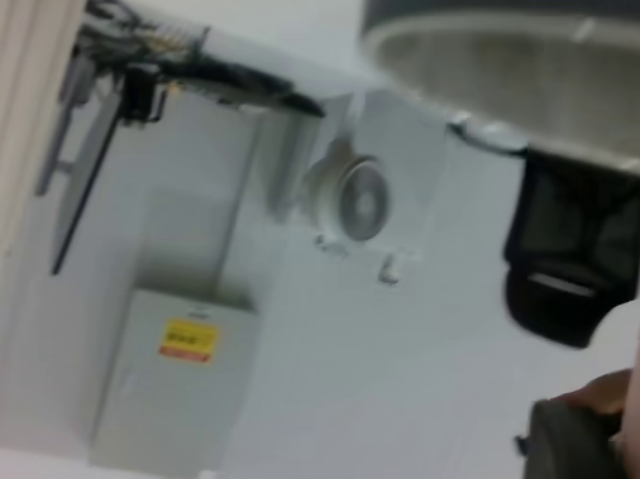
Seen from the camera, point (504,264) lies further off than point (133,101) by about 1.13 m.
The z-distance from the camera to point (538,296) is 2.50 m.
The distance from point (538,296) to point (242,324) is 1.13 m.
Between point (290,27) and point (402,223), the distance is 2.35 m.
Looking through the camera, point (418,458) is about 3.21 m away.
